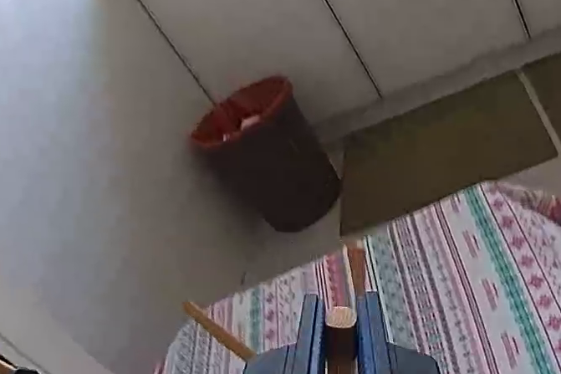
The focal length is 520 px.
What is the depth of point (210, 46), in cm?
121.8
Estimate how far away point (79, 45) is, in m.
0.902
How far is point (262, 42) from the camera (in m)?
1.208
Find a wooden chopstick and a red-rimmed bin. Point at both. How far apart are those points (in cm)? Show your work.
Wooden chopstick: at (208, 325), depth ≈ 39.9 cm
Red-rimmed bin: at (255, 136), depth ≈ 105.0 cm
Difference across the image ≈ 22.6 cm
Depth difference = 105.0 - 39.9 = 65.1 cm
Straight-line distance = √(difference across the image² + depth difference²) = √(22.6² + 65.1²) = 68.9 cm
